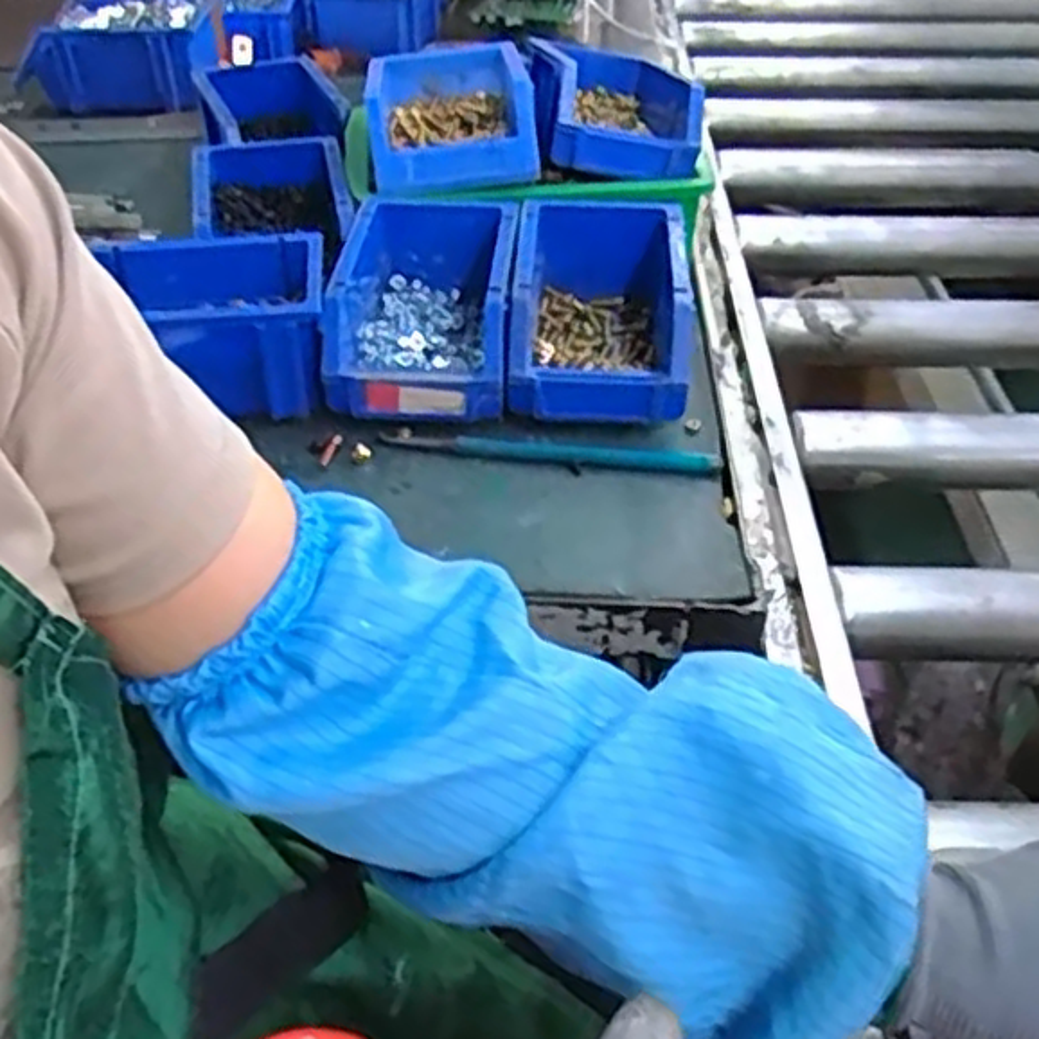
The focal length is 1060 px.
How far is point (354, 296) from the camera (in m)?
0.603
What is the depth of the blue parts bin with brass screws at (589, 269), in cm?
63.4
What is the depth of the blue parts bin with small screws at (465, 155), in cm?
72.5
